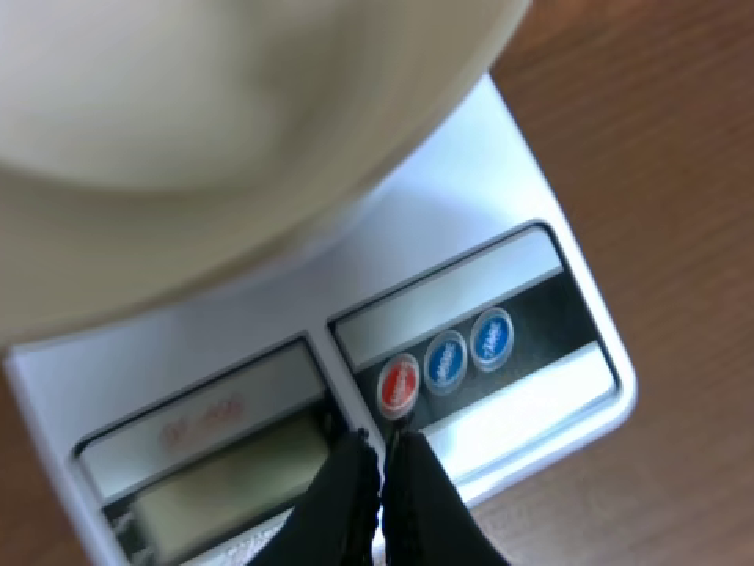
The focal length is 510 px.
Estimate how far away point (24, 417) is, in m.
0.15
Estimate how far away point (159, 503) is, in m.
0.13
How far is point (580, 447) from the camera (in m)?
0.16
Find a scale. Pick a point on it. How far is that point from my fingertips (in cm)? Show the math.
Where the fingertips would meet: at (381, 464), depth: about 9.5 cm
Scale: at (190, 403), depth: about 13.3 cm
Forward = object depth - fingertip depth = 13.3 - 9.5 = 3.8 cm
Right of the fingertips: about -5.0 cm
Down from the fingertips: about -0.2 cm
Distance = sqrt(forward^2 + right^2 + down^2) = sqrt(3.8^2 + (-5.0)^2 + (-0.2)^2) = 6.3 cm
